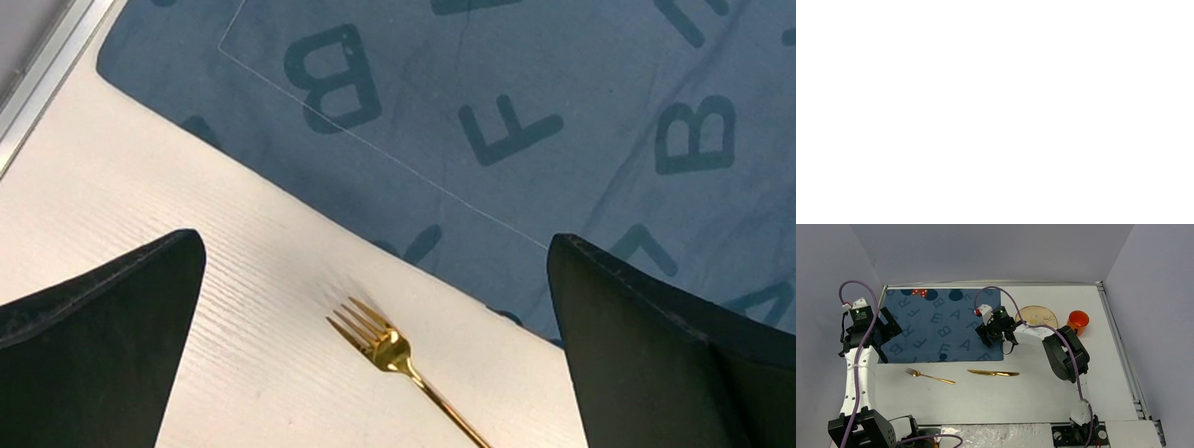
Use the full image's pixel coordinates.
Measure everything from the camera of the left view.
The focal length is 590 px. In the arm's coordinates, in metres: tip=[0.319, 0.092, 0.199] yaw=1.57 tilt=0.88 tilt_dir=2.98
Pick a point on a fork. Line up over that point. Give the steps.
Fork: at (426, 383)
Where the gripper would land: (328, 202)
Error right in the picture: about 0.057 m
Error up in the picture: about -0.107 m
Picture right, in the arm's axes = (cos(yaw), sin(yaw)) = (cos(1.57), sin(1.57)) = (0.001, 1.000)
Picture up, in the arm's axes = (-sin(yaw), cos(yaw)) = (-1.000, 0.001)
Move = error right * picture right + error up * picture up = 0.057 * (0.001, 1.000) + (-0.107) * (-1.000, 0.001) = (0.107, 0.057) m
Target = tip + move = (0.319, 0.092) + (0.107, 0.057) = (0.426, 0.149) m
Distance to move = sqrt(0.107^2 + 0.057^2) = 0.121 m
Lined up before moving (within 0.02 m)? 0.121 >= 0.02, so no
